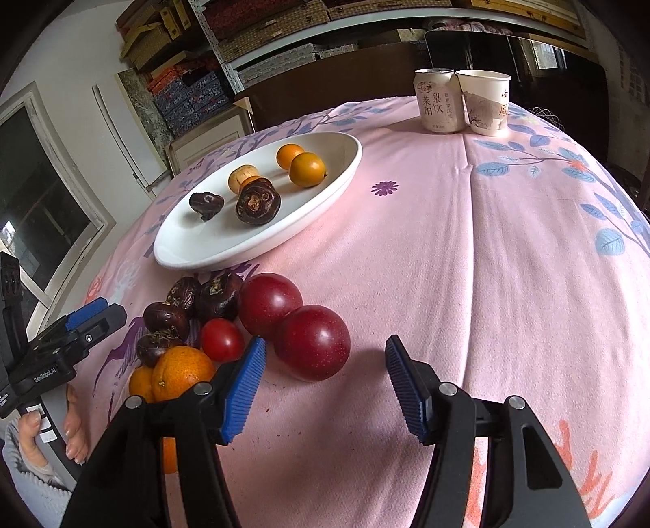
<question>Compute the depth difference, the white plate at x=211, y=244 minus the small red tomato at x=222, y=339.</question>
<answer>approximately 0.103 m</answer>
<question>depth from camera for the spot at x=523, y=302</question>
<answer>approximately 0.109 m</answer>
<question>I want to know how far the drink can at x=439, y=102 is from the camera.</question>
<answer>approximately 0.235 m</answer>
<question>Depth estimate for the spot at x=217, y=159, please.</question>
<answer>approximately 0.508 m</answer>
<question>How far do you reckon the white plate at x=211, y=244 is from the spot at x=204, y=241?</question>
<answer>approximately 0.018 m</answer>
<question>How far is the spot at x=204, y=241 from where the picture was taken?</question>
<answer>approximately 0.251 m</answer>
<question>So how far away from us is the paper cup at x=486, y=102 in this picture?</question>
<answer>approximately 0.196 m</answer>
